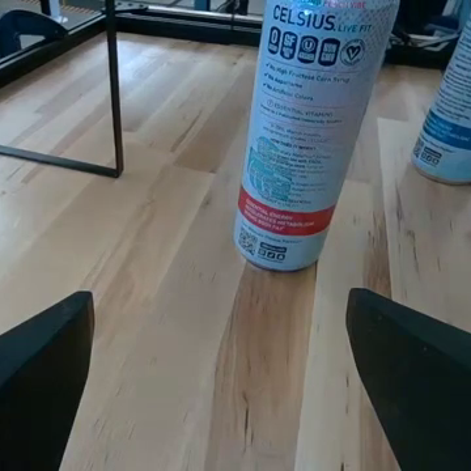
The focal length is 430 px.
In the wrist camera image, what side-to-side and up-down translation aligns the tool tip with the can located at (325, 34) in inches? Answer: The move is 1.9 inches to the right and 3.0 inches up.
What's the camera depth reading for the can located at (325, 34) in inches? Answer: The can located at (325, 34) sits about 6.8 inches away.
